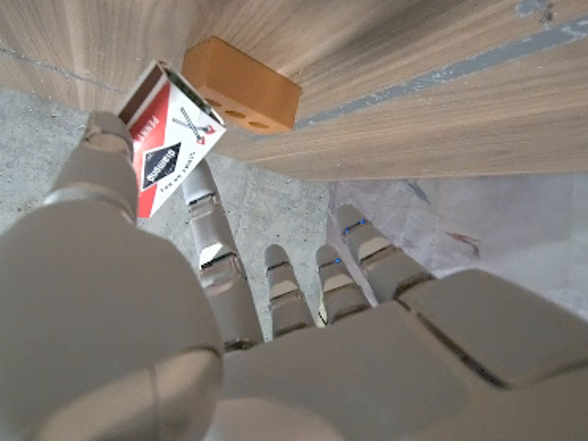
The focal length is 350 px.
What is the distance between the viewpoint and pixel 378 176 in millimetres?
652

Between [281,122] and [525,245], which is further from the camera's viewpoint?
[525,245]

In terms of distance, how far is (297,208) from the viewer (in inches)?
34.58

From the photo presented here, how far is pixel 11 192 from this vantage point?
578mm

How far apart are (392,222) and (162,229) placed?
1.480 feet

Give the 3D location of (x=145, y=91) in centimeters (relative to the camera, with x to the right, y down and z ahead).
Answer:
(-5.0, -3.9, 11.4)

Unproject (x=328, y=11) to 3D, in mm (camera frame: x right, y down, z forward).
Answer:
(19, -116, 227)

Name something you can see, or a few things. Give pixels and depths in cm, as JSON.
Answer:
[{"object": "match box", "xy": [165, 141], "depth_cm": 12.6}, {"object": "wooden block", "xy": [241, 83], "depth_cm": 29.7}]

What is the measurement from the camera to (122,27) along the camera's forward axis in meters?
0.29

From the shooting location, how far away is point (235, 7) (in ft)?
0.78

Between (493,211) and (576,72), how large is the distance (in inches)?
10.70

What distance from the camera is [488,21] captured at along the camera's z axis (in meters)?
0.21

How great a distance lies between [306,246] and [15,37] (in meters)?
0.69

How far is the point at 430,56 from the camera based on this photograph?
25.8cm

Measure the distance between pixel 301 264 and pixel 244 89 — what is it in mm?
636

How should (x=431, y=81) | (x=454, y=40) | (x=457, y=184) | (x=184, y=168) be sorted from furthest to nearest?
(x=457, y=184)
(x=431, y=81)
(x=454, y=40)
(x=184, y=168)

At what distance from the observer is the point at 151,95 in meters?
0.12

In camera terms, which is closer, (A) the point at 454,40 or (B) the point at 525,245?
(A) the point at 454,40
